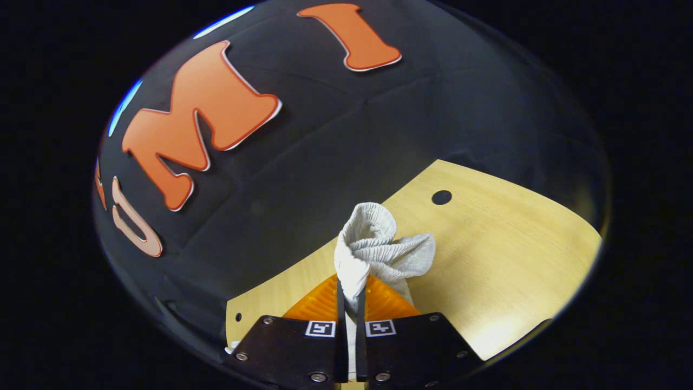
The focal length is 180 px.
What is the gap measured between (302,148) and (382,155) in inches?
7.30

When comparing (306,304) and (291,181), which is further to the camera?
(291,181)

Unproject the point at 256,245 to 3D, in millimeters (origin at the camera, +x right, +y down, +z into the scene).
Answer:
(-229, 130, 378)

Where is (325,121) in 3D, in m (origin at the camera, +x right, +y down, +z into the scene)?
(-0.047, -0.180, 0.319)

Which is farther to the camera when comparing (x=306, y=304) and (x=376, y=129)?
(x=376, y=129)

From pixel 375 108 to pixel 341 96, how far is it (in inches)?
3.37

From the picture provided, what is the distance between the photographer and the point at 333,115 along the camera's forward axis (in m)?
0.318

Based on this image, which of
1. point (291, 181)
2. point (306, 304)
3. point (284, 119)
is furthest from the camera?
point (291, 181)

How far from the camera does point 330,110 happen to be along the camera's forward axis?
31.1cm

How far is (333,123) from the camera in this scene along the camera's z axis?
328 mm

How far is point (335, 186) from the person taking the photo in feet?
1.262

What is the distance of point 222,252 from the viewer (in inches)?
14.17

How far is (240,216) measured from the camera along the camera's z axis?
0.339 m

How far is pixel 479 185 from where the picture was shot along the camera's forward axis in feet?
0.875

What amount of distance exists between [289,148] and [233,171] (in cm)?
12.8

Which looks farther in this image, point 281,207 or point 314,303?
point 281,207

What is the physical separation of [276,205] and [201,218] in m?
0.207

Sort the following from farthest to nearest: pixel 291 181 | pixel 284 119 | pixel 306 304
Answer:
pixel 291 181
pixel 284 119
pixel 306 304

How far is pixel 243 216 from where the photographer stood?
0.342 meters

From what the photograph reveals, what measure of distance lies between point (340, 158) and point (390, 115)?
0.174 meters

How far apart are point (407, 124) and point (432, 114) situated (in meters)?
0.104

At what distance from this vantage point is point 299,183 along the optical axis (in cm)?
35.6

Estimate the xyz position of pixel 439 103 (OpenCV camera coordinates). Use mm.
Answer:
(268, -320, 385)
